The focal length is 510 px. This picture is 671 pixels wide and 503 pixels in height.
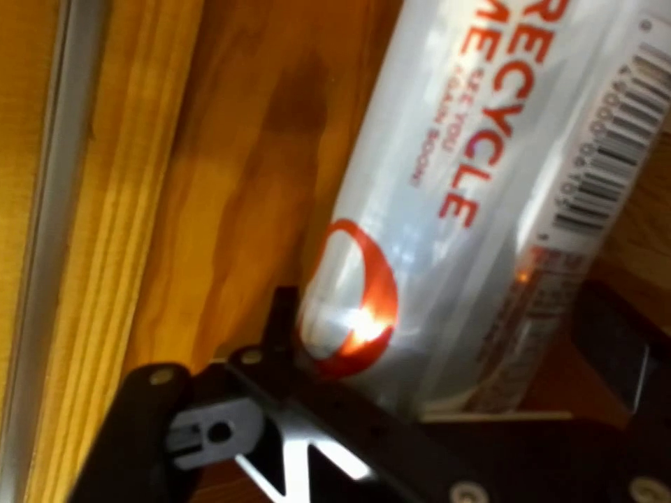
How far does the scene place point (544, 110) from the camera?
4.15 inches

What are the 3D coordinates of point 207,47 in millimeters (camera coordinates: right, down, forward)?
(-44, -70, 177)

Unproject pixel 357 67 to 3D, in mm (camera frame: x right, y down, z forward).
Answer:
(10, -85, 237)

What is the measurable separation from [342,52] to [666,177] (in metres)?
0.368

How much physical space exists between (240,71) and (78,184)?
72 millimetres

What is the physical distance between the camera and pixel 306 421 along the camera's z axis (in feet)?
0.293

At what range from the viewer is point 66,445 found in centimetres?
21.2

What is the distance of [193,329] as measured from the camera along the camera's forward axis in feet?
0.790

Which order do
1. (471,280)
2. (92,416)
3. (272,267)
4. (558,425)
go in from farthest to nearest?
(272,267) → (92,416) → (471,280) → (558,425)

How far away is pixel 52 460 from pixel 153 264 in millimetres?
91

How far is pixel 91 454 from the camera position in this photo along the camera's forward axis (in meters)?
0.088

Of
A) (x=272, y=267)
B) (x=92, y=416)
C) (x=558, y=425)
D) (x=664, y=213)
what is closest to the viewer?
(x=558, y=425)

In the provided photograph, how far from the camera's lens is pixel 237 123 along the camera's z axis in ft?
0.666

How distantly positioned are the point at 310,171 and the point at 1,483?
17.8 cm

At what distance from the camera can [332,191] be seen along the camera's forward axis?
0.265m

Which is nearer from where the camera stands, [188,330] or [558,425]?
[558,425]

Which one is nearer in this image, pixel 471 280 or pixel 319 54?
pixel 471 280

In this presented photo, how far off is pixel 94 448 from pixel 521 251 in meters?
0.094

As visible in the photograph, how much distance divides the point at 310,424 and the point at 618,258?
0.488 metres

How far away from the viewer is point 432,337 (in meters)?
0.120

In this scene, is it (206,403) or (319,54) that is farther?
(319,54)

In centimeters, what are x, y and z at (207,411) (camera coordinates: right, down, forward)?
(-2.8, 3.5, 11.2)

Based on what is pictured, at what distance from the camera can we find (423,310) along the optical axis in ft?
0.390
